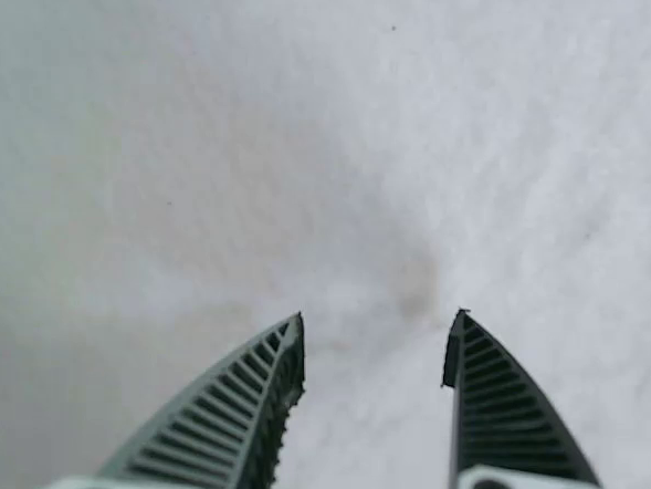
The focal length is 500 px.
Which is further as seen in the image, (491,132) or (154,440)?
(491,132)

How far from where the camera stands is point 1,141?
12.9 centimetres

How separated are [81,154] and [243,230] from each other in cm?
4.5

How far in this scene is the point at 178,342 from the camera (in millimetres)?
136

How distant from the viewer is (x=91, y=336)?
0.448 ft

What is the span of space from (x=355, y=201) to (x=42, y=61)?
8.5 centimetres

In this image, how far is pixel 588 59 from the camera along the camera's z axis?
0.122 metres

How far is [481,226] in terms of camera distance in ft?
0.423

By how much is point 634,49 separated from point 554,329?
0.239 feet

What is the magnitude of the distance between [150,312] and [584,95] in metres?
0.124

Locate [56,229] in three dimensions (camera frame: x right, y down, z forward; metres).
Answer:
(-0.070, -0.004, 0.132)

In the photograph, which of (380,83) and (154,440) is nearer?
(154,440)

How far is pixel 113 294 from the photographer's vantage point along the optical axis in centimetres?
13.4

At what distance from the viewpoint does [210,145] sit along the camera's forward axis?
0.418 feet

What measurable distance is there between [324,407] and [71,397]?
70mm

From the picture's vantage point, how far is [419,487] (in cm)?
14.0

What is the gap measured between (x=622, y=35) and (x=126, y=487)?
5.57 inches

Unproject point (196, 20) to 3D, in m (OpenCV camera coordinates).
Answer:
(-0.032, -0.055, 0.123)

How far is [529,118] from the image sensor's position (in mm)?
125

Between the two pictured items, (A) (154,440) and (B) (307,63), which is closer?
(A) (154,440)

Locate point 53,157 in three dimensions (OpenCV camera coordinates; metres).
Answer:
(-0.069, -0.022, 0.129)
